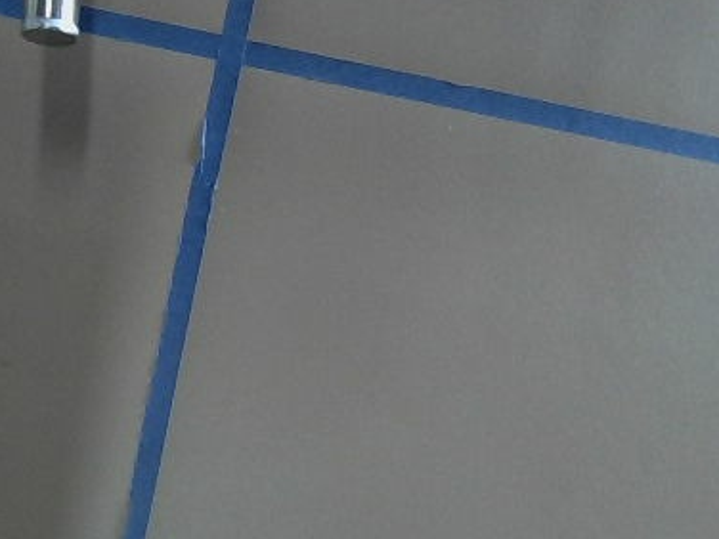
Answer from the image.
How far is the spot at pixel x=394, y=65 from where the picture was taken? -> Roughly 348 mm.
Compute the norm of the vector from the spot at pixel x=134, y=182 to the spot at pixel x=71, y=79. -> Roughly 47 mm.
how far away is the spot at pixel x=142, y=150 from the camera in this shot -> Roughly 337 mm.
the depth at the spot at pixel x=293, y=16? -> Roughly 342 mm.
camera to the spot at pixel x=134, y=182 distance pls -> Roughly 337 mm.
